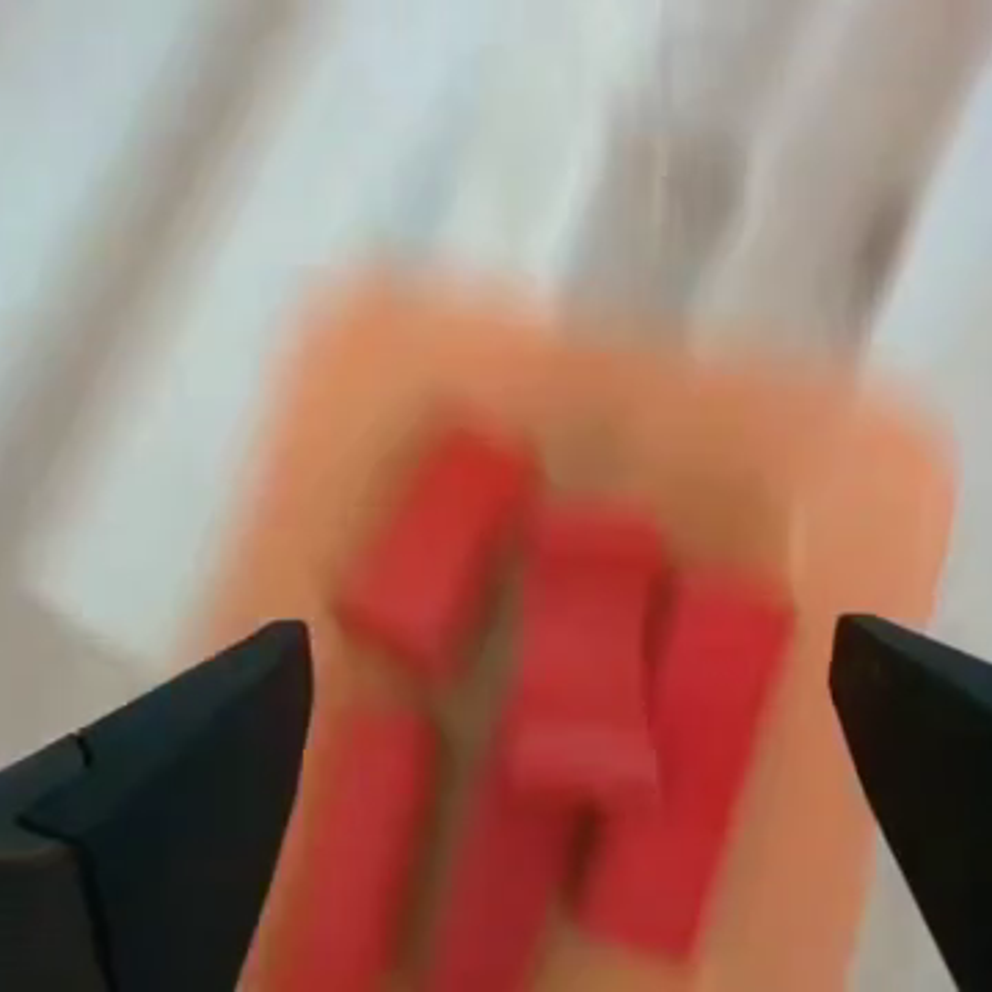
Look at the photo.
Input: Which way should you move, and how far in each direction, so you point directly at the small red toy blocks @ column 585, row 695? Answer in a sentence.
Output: Adjust 10 mm right and 48 mm down.
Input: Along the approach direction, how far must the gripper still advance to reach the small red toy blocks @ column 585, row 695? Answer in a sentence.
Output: It's 69 mm.
